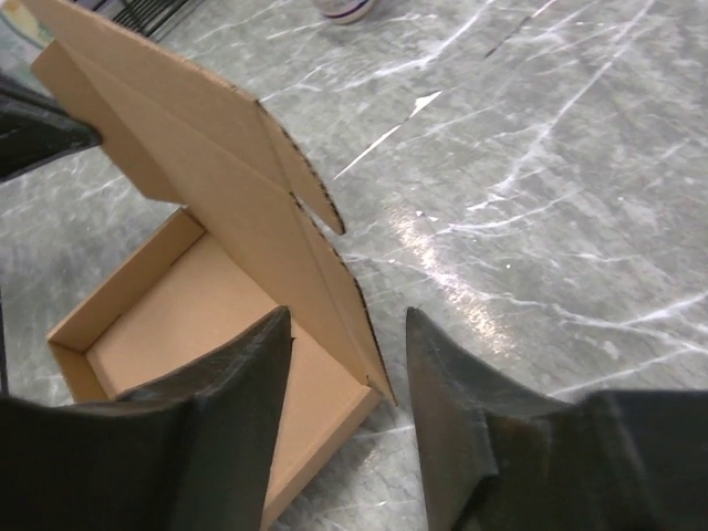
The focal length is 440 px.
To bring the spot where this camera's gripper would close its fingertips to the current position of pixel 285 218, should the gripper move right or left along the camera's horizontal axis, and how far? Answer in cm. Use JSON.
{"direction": "left", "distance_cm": 1.9}

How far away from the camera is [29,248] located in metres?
0.44

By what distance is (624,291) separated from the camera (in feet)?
0.71

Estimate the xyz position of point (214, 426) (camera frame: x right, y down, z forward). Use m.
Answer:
(-0.026, 0.028, 0.075)

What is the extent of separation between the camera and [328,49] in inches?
14.76

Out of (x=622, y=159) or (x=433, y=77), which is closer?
(x=622, y=159)

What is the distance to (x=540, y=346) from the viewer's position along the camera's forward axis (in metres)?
0.22

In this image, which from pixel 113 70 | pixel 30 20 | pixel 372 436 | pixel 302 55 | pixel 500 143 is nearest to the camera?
pixel 113 70

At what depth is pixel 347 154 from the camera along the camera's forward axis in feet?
1.05

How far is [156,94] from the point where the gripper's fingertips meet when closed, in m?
0.10

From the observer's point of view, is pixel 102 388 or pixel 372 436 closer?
pixel 372 436

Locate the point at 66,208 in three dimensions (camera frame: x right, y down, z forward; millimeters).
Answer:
(-301, -56, 439)

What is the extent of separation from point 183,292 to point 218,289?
0.03 meters

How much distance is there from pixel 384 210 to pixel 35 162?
0.22 meters

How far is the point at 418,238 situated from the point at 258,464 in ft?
0.62

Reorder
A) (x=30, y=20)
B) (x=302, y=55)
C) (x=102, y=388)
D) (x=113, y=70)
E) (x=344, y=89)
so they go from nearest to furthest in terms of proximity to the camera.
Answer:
(x=113, y=70)
(x=102, y=388)
(x=344, y=89)
(x=302, y=55)
(x=30, y=20)

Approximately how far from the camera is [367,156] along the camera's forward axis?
0.31m

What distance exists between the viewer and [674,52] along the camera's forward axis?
254 mm

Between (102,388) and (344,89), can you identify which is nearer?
(102,388)

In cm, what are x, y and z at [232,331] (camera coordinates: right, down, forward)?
(-8.8, 4.6, 29.6)

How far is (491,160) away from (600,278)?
0.319ft

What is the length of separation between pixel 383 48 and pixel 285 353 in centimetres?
29.6

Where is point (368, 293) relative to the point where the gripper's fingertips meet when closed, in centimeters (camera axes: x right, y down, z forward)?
(0.9, 0.1, 12.2)

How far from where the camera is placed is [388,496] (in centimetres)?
22.4

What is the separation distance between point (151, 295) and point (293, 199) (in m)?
0.26

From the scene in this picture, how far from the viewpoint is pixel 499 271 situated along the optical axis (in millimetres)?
245

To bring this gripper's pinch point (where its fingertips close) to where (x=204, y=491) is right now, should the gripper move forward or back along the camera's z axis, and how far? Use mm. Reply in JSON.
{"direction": "back", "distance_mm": 78}
